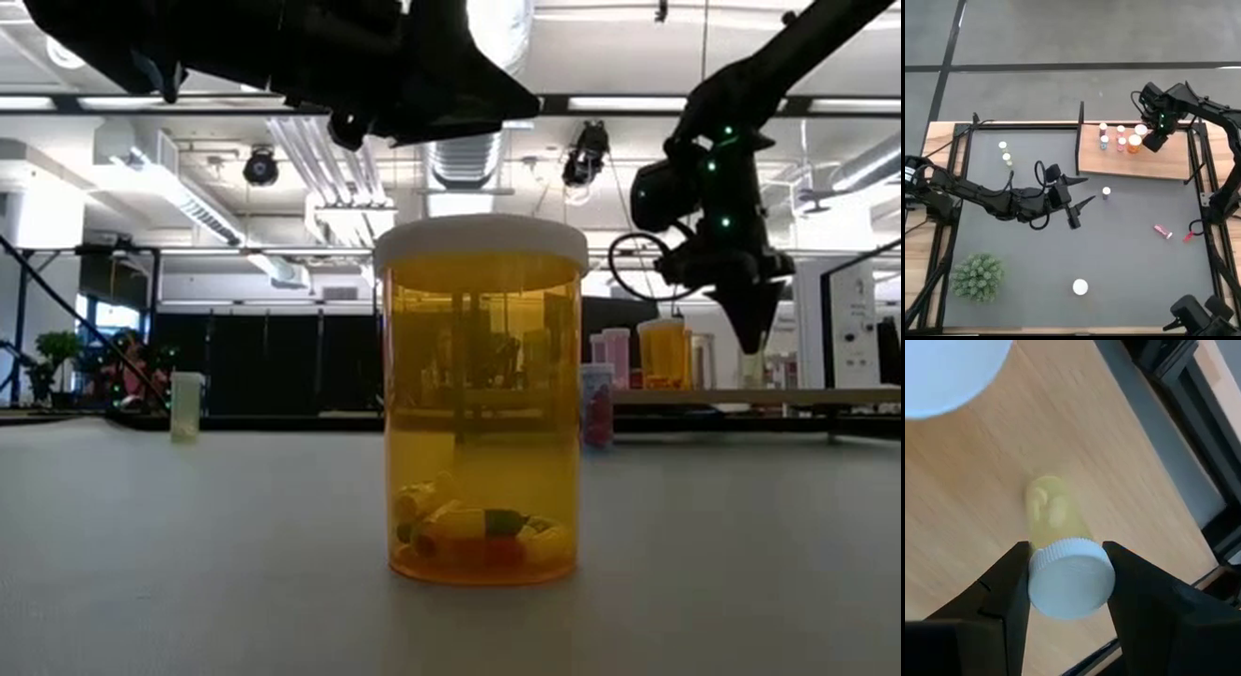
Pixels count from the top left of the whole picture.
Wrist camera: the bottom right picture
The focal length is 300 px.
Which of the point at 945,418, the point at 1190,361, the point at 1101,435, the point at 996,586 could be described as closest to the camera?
the point at 996,586

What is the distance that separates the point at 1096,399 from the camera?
0.132 m

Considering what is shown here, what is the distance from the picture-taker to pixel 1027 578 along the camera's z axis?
0.277ft

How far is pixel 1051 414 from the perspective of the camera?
0.129 m

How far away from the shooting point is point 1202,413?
179 mm

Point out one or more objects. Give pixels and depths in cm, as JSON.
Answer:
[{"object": "ribbed white cap", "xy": [1064, 559], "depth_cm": 8.4}]

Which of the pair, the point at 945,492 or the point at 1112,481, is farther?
the point at 1112,481

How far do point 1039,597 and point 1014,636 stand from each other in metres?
0.018

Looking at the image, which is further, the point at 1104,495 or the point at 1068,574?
the point at 1104,495

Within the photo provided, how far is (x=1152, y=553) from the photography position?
0.175 metres

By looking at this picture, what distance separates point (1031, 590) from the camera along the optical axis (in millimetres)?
86

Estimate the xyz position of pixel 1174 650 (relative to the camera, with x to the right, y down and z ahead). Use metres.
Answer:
(0.021, 0.030, 0.066)

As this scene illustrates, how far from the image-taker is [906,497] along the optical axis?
0.125 meters

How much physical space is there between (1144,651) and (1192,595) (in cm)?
2.1

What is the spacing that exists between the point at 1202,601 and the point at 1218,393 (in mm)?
163

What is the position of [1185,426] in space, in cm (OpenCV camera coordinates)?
(6.7, -4.9, 18.9)

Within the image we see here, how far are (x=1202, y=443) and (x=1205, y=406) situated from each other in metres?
0.021

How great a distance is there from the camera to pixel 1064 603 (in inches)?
3.59
